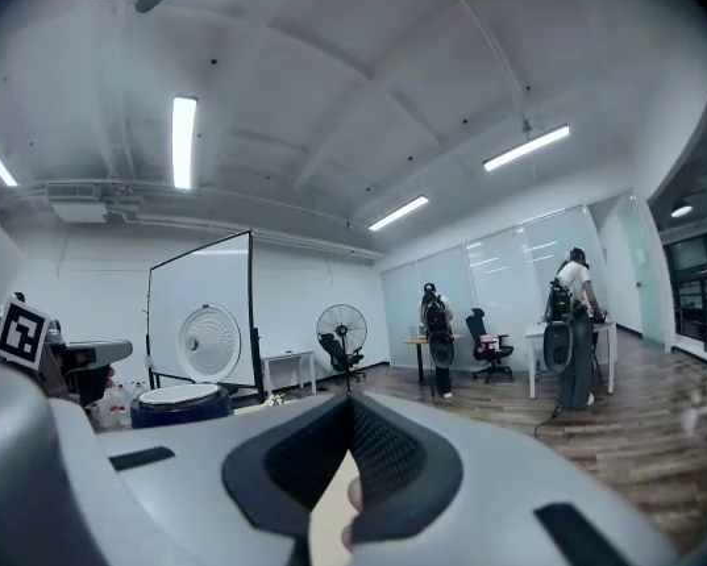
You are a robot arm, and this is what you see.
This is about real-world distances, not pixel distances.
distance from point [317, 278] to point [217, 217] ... 226.9 cm.
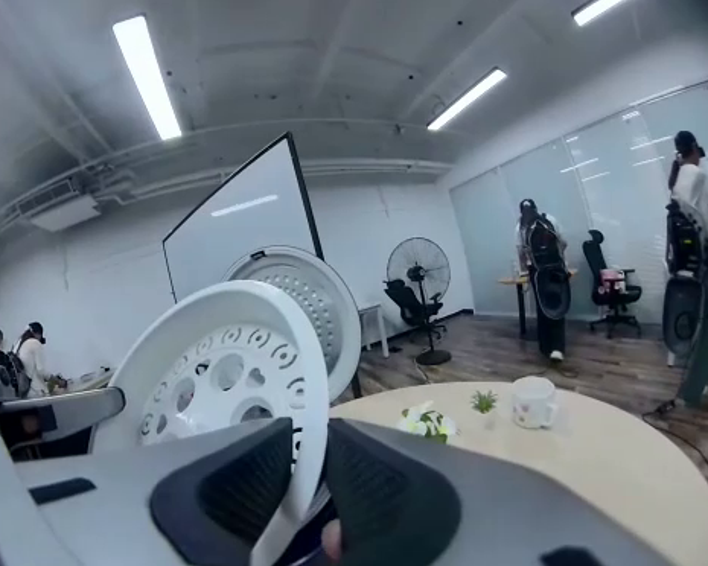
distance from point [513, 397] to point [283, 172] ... 94.7 cm.
